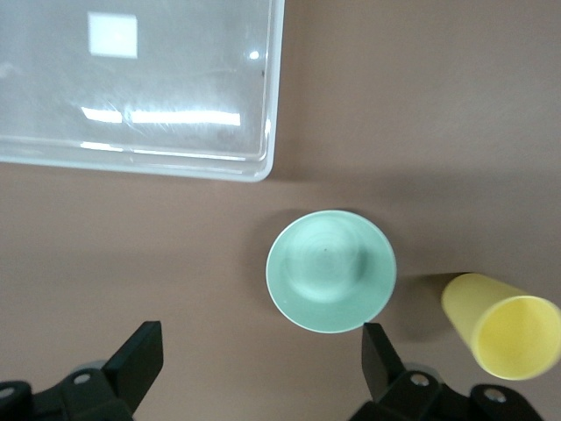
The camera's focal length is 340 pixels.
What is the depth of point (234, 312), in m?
0.371
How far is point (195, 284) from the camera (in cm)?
36.5
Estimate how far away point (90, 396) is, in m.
0.095
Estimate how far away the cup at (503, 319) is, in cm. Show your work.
Actual span: about 7.6 cm
Edges: (484, 368), (516, 288)
Span in pixels = sqrt((516 - 484)^2 + (368 - 288)^2) = 86 px
Depth = focal length * actual span / span in pixels = 340 * 7.6 / 86 = 30.0 cm
